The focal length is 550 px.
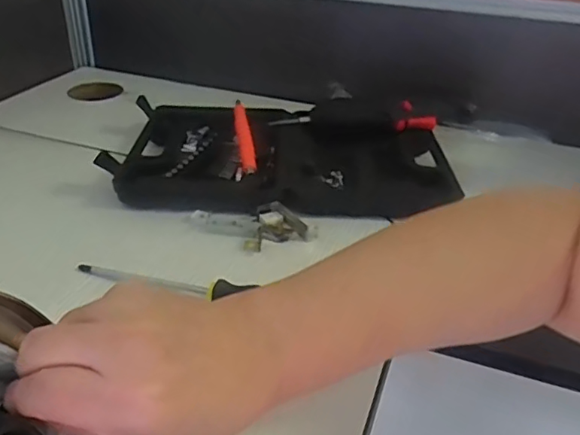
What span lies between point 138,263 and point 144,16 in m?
0.499

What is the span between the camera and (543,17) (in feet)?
2.111

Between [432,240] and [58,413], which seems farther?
[432,240]

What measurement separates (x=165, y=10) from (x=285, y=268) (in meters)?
0.515

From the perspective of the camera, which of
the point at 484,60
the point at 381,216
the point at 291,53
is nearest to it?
the point at 381,216

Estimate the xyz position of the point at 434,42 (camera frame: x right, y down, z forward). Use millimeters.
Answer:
(180, -218, 698)

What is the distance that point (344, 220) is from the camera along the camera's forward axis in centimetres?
53.7

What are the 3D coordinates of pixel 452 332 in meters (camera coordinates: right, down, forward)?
(0.083, 0.059, 0.287)

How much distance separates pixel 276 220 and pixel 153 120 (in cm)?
22.8

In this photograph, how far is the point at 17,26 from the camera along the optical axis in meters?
0.792

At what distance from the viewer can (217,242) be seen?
49.7 cm

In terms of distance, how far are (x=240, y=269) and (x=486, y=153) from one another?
366mm

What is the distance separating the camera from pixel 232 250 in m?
0.491

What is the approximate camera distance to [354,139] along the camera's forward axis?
640mm

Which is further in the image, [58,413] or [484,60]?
[484,60]

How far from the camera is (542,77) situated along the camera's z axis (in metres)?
0.685

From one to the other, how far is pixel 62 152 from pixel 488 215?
505mm

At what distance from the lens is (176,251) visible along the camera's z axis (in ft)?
1.603

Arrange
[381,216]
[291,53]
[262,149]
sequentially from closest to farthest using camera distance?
[381,216] → [262,149] → [291,53]

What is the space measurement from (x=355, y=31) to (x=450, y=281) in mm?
525

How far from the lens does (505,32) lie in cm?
66.3

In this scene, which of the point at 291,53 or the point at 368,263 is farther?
the point at 291,53

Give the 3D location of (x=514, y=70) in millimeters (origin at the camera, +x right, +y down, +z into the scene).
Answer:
(275, -181, 690)
